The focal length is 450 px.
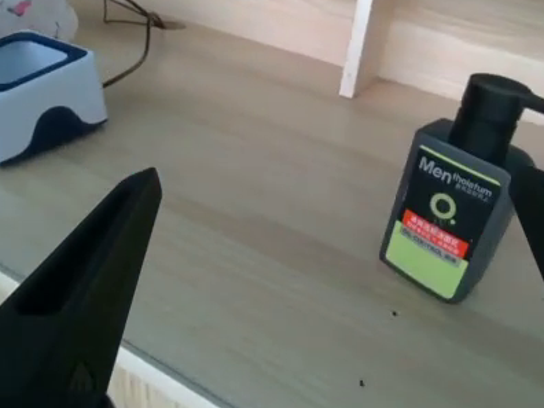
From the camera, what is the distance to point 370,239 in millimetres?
322

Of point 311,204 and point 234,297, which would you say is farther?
point 311,204

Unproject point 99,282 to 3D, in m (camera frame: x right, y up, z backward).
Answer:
(-0.031, -0.014, -0.085)

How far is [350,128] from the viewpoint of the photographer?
0.464 metres

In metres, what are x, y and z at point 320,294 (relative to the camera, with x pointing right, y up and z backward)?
(0.031, -0.055, -0.277)

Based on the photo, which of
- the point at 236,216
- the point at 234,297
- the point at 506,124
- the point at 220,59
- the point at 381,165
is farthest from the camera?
the point at 220,59

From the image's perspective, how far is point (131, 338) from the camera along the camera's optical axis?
0.815 ft

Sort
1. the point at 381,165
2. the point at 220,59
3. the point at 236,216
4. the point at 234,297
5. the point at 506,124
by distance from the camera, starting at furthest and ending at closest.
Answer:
the point at 220,59 → the point at 381,165 → the point at 236,216 → the point at 234,297 → the point at 506,124

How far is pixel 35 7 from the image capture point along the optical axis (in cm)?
53.0

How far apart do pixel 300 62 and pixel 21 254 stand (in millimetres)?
441

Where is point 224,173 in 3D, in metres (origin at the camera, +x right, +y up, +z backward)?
(-0.038, 0.025, -0.382)

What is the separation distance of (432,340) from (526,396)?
0.177 ft

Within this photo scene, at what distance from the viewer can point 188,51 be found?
0.625m

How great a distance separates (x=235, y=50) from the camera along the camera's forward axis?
2.114 ft

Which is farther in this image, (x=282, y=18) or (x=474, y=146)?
(x=282, y=18)

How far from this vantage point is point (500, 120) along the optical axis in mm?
214

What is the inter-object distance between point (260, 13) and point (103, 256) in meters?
0.647

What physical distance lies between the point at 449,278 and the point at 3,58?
0.393 m

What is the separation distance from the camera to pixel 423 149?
244 mm

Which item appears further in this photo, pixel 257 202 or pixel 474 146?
pixel 257 202

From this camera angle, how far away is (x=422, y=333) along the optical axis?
25.6 centimetres

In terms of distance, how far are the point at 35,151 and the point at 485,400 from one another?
14.44 inches

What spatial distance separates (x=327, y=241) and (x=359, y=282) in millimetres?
43
